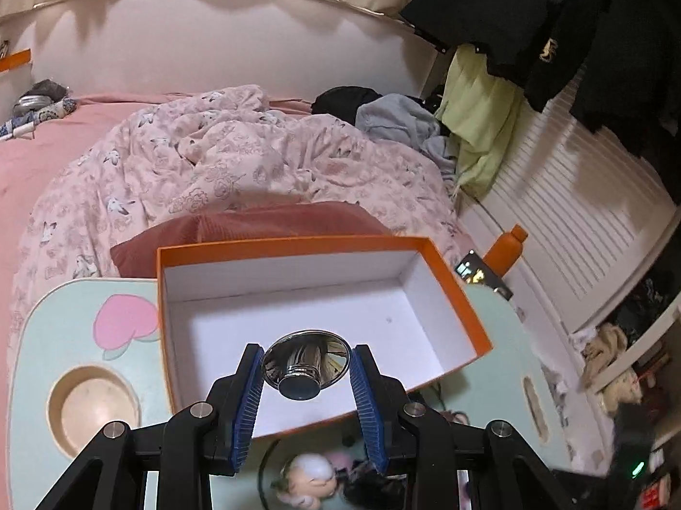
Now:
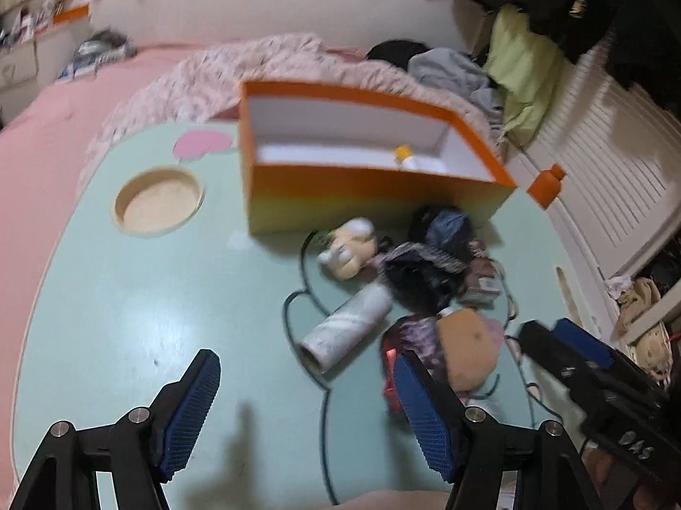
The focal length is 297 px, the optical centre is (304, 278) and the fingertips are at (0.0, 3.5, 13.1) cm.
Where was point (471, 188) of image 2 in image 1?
[445, 370]
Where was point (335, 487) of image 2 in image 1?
out of view
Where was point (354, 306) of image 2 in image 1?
out of view
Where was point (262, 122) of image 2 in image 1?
[186, 292]
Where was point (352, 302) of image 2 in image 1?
out of view
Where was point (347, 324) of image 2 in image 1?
out of view
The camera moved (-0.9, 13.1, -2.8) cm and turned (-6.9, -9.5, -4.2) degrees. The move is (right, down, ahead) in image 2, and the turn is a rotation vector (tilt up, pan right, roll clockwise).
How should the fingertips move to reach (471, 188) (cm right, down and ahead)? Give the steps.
In image 1: (445, 370)
Lens distortion: too large to triangulate
Depth ≈ 20.4 cm
Right of the camera ≈ 13.5 cm
Down from the camera ≈ -7.3 cm
Offset = (right, down, depth) − fingertips = (13.5, -7.3, 20.4) − (0.0, 3.5, 13.1) = (13.5, -10.8, 7.3) cm
Between the fingers? no
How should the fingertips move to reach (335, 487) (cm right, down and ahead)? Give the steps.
In image 1: out of view, so can't triangulate
Depth ≈ 13.5 cm
Right of the camera ≈ 1.7 cm
Down from the camera ≈ 11.6 cm
Offset = (right, down, depth) − fingertips = (1.7, 11.6, 13.5) − (0.0, 3.5, 13.1) = (1.7, 8.1, 0.4) cm
Between the fingers? no
